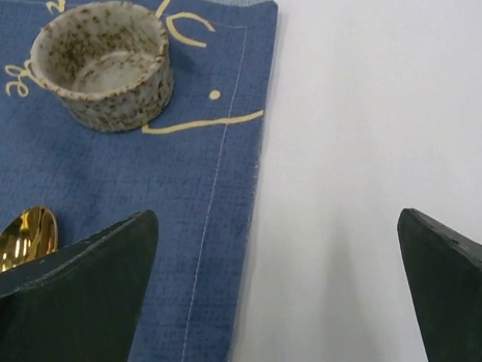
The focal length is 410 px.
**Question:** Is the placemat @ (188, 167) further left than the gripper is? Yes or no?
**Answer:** yes

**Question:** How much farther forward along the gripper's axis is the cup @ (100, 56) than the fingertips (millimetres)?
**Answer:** Roughly 138 mm.

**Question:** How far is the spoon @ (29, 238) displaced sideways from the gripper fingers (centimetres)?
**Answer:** 11.5 cm left, more or less.

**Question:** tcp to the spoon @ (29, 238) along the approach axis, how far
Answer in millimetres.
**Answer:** About 13 mm along the axis.

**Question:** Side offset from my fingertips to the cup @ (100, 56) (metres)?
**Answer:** 0.115 m left, more or less.

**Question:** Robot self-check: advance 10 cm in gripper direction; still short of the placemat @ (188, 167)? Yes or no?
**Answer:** no

